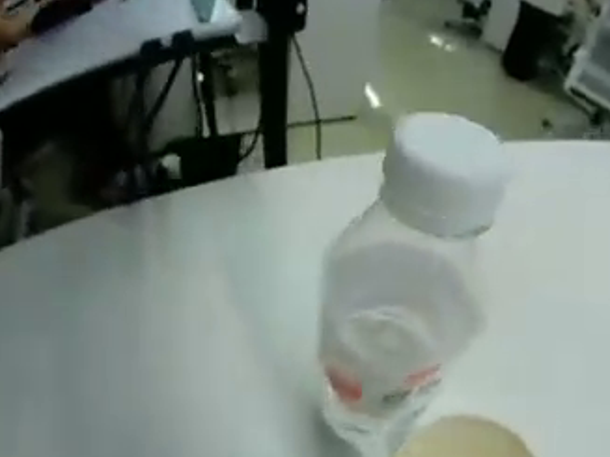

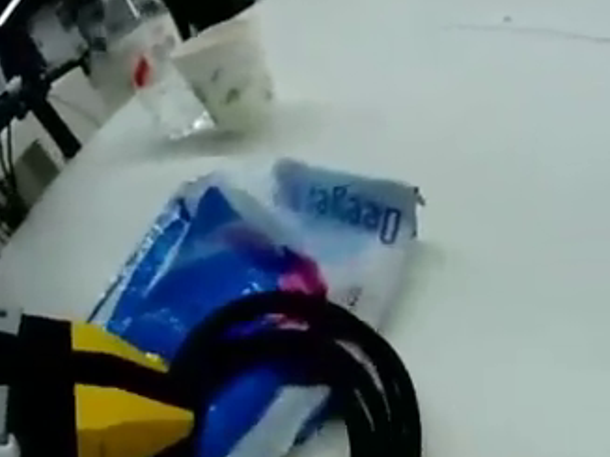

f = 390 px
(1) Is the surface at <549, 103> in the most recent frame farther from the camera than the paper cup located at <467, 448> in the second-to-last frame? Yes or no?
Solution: Yes
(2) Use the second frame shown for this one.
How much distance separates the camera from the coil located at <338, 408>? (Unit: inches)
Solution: Approximately 5.1 inches
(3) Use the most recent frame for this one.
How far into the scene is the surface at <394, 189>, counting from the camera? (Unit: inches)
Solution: Approximately 6.3 inches
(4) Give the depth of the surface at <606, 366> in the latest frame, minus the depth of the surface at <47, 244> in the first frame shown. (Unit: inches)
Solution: -8.2 inches
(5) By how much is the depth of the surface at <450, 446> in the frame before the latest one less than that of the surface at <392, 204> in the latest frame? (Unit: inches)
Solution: 1.3 inches
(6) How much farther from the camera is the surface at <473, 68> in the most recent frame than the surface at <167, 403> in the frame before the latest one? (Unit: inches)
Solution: 2.6 inches
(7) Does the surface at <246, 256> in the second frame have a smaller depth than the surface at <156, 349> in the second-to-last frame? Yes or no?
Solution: Yes
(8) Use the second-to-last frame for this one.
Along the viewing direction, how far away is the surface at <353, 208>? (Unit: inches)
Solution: Approximately 13.5 inches
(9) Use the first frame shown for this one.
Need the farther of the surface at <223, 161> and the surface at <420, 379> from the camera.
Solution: The surface at <223, 161>
